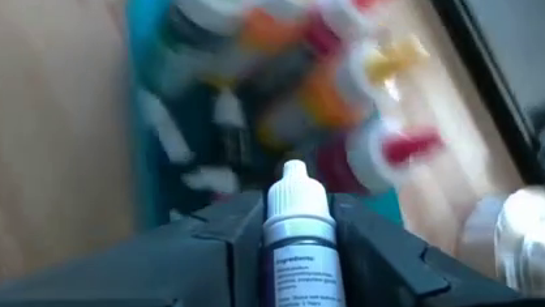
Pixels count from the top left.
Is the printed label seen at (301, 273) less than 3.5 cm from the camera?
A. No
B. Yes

A

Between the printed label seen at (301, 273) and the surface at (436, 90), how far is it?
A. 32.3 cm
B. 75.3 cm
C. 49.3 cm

A

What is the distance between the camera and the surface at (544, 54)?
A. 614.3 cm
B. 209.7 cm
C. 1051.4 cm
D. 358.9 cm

B

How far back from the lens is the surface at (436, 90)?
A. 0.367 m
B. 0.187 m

A

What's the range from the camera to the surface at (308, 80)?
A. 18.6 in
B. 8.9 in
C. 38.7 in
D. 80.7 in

B

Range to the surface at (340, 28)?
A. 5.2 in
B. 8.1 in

B

